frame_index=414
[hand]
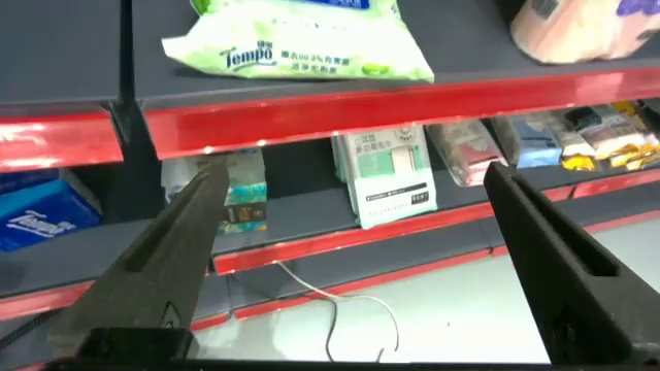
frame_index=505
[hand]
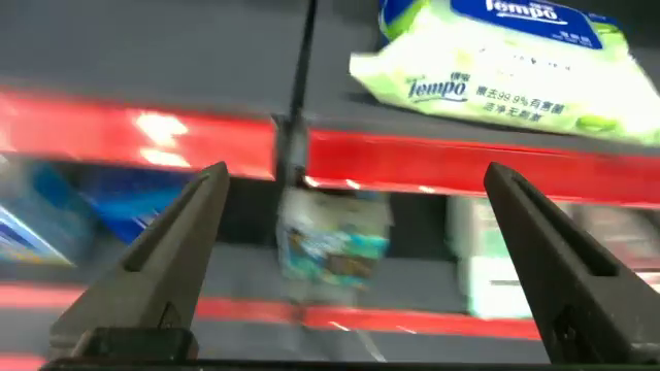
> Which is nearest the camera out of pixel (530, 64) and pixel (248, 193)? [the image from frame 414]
Pixel (530, 64).
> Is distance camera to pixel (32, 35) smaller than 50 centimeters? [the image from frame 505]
yep
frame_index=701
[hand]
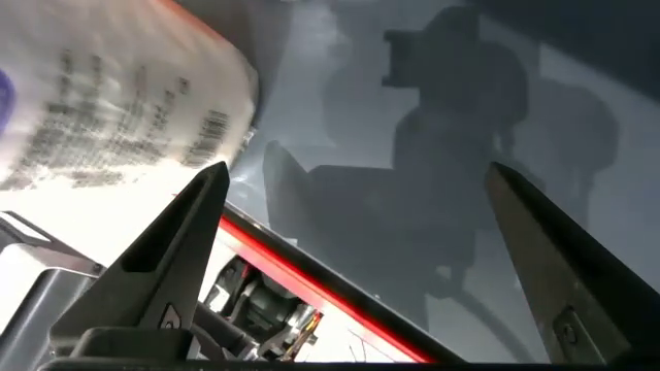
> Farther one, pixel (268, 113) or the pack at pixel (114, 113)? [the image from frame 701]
pixel (268, 113)
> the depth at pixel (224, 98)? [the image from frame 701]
It's about 13.1 centimeters away.
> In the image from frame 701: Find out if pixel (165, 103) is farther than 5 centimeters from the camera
yep
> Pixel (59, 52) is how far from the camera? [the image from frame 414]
It's about 25.0 centimeters away.
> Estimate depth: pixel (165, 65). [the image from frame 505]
Roughly 24.2 centimeters from the viewpoint.
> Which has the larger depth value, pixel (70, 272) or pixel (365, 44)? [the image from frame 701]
Looks like pixel (70, 272).
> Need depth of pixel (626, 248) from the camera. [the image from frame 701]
13.4 centimeters or so.
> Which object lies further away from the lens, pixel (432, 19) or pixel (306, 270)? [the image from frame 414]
Pixel (306, 270) is deeper.
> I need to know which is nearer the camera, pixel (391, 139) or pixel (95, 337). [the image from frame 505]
Pixel (95, 337), by the look of it.
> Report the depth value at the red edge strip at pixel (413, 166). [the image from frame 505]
The depth is 23.2 centimeters.
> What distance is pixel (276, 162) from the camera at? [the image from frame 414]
I'd say 71.7 centimeters.
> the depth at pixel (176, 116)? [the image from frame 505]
22.1 centimeters.
